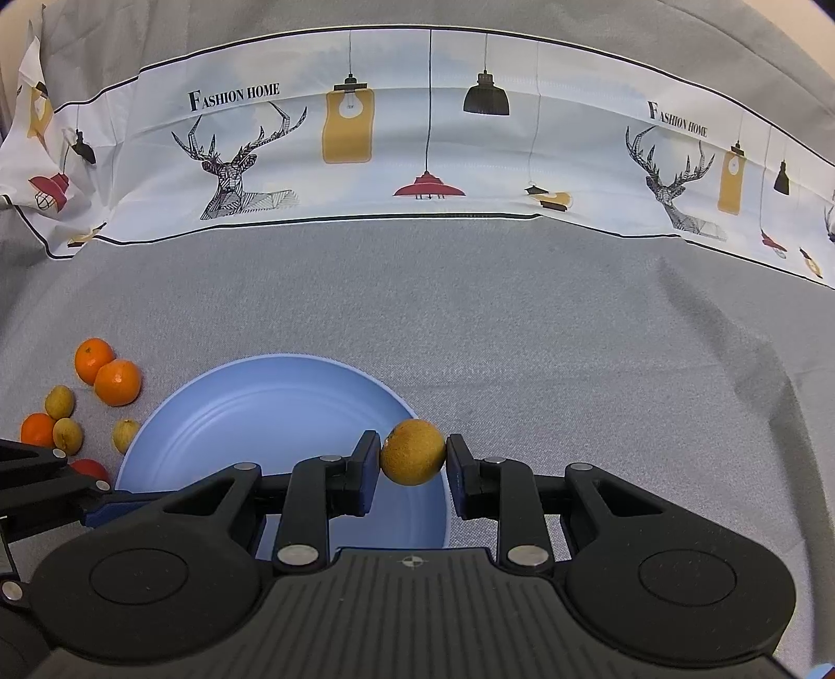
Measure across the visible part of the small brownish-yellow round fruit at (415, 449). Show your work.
Actual size ≈ 2.6 cm
Endpoints: (401, 484), (427, 421)
Size in pixels = √((427 − 401)² + (484 − 421)²) = 68 px
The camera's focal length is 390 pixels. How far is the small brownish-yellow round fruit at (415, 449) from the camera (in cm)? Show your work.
Depth = focal length × actual size ÷ size in pixels = 390 × 2.6 ÷ 68 = 14.9 cm
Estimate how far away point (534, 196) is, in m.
0.416
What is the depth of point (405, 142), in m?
0.439
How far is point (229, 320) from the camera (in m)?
0.304
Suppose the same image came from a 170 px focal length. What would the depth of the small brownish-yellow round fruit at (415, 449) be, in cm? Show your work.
Depth = focal length × actual size ÷ size in pixels = 170 × 2.6 ÷ 68 = 6.5 cm
